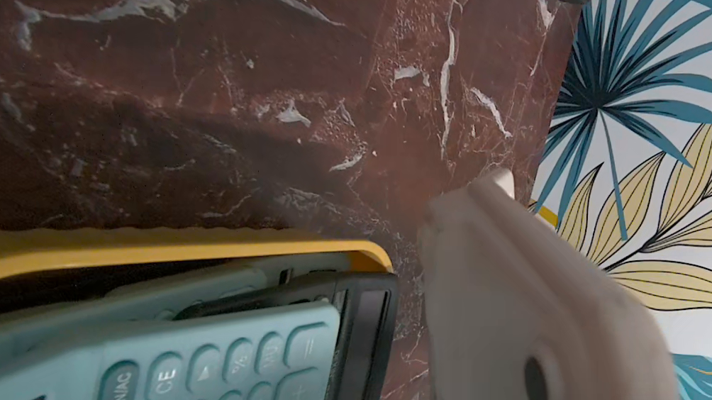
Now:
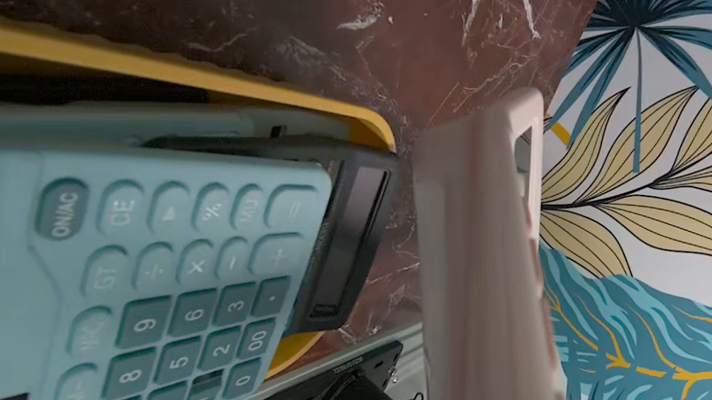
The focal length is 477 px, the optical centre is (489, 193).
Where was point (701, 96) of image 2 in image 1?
[670, 159]
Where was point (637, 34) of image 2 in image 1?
[601, 114]
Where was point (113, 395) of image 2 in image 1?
out of view
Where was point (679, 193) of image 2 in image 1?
[668, 252]
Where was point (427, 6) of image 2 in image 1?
[405, 134]
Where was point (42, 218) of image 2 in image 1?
out of view
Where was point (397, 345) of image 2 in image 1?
out of view
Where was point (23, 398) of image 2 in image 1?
out of view
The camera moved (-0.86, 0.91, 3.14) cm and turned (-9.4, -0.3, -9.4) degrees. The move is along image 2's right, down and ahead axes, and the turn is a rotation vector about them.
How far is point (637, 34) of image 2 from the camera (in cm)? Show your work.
Same point in image 1: (601, 114)
Lens distortion: small, but non-square pixels can throw off triangulation
Estimated depth ~ 69.4 cm
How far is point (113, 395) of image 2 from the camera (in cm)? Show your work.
Same point in image 1: out of view, so can't triangulate
Estimated depth ~ 17.3 cm
